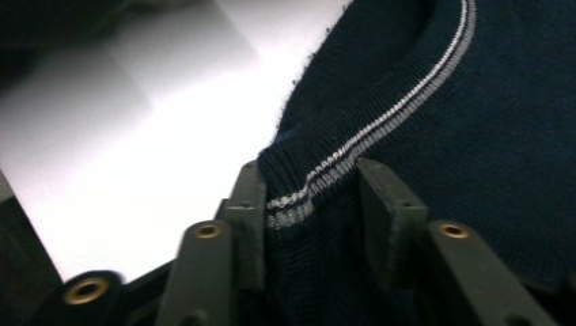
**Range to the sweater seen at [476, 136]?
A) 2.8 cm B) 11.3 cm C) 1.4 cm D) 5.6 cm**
B

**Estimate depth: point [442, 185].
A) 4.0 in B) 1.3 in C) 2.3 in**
A

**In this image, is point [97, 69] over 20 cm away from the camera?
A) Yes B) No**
B

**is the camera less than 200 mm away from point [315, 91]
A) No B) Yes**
B

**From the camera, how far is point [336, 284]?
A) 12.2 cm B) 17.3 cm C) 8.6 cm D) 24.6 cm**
C

